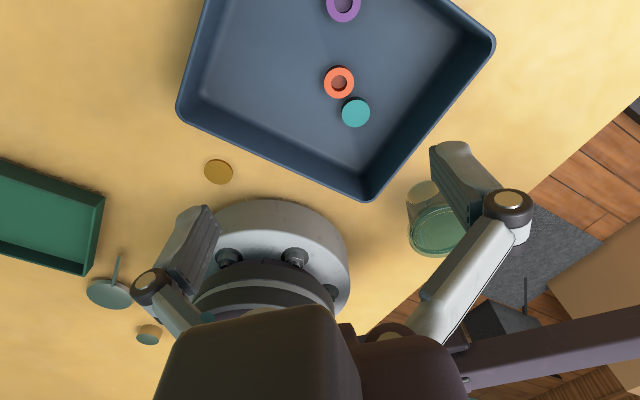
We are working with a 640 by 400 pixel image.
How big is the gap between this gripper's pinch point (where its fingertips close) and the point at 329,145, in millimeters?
143

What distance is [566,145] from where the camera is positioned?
0.917 feet

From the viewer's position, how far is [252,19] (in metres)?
0.209

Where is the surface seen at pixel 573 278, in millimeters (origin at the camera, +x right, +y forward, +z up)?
(1334, 1627, -413)

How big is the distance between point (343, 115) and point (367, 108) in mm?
19

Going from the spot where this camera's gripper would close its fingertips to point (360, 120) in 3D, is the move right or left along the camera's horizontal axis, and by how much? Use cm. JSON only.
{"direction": "right", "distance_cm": 3.3}

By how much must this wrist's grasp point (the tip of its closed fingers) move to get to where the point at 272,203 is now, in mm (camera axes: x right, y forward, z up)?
(-44, 167, -8)

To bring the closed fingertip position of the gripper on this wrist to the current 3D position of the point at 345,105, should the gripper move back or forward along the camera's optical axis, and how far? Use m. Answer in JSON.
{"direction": "forward", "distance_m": 0.107}

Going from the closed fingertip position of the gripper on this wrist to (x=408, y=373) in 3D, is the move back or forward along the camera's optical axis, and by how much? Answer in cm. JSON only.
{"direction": "back", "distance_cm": 8.0}

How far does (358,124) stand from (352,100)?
2.0cm

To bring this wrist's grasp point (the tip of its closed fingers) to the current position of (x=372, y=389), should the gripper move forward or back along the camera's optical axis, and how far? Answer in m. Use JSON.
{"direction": "back", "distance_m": 0.080}

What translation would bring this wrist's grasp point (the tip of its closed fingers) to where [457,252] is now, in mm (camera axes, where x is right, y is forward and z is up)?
(35, -53, -17)

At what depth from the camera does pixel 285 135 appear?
25.9 centimetres

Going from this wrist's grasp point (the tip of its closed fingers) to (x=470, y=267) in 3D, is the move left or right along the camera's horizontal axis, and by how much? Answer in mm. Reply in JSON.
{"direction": "right", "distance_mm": 37}

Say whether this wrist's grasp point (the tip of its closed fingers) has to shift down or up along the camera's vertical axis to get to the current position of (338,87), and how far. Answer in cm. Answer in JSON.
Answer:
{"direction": "up", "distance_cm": 8.2}

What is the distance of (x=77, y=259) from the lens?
1.119 ft

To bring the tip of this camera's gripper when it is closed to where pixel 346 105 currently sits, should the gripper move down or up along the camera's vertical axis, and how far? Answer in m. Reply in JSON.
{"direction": "up", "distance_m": 0.068}

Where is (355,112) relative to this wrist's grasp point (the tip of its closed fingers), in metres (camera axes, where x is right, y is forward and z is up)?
(0.029, 0.110, 0.064)

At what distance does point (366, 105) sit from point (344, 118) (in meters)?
0.019

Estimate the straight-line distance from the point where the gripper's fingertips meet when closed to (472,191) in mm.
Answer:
60
